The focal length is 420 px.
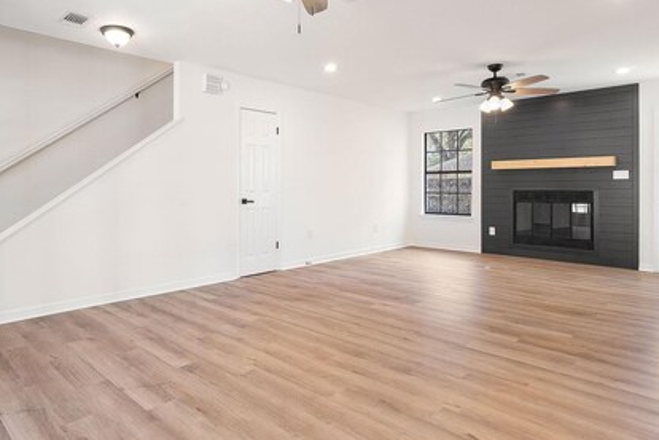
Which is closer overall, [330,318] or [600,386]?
[600,386]

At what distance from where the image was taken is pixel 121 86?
528 centimetres

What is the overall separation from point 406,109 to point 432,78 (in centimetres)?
242

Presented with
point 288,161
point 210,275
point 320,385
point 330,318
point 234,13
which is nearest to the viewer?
point 320,385

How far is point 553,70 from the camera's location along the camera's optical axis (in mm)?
5639

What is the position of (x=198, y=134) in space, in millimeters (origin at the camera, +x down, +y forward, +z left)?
(-1046, 4948, 1620)

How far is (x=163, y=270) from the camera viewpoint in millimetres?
4738

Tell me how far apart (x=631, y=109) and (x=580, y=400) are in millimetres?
5536

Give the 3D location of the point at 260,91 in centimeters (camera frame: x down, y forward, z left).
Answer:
(-179, 567, 98)

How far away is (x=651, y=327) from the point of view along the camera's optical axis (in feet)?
13.2

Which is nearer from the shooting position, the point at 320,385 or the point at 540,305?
the point at 320,385

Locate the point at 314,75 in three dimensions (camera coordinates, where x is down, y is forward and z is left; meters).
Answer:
(-1.95, 5.58, 0.23)

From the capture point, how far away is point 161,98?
5.82 m

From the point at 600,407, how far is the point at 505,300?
2261mm

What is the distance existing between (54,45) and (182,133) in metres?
1.96

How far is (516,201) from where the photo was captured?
768 cm

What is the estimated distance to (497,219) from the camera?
310 inches

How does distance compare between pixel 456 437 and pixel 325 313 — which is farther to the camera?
pixel 325 313

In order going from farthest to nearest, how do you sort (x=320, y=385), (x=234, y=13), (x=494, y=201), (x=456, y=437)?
(x=494, y=201) → (x=234, y=13) → (x=320, y=385) → (x=456, y=437)

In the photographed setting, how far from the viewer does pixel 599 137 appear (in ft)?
22.5

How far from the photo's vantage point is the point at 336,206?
23.4 feet

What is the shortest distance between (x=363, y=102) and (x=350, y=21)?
3.85 meters

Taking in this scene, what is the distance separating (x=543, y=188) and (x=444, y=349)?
5.04 metres
